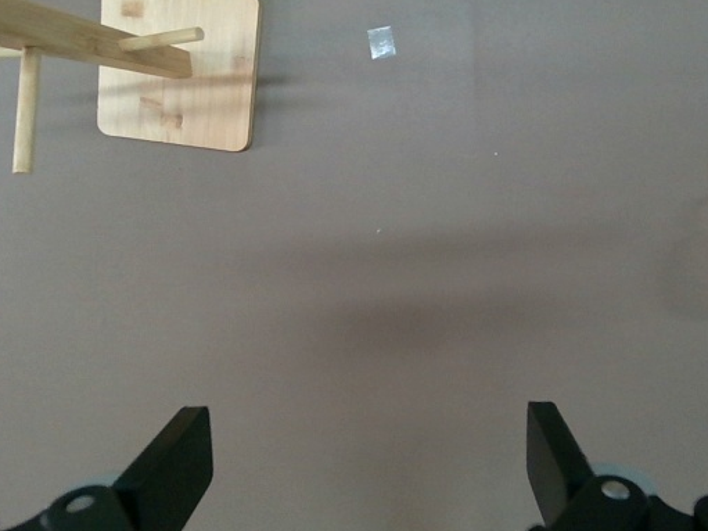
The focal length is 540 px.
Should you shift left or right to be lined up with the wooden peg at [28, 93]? left
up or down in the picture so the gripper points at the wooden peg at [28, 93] up
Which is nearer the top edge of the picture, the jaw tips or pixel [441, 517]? The jaw tips.
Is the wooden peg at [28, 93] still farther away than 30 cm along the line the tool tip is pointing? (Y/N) N.
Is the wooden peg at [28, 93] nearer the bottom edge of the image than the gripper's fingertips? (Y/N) N.
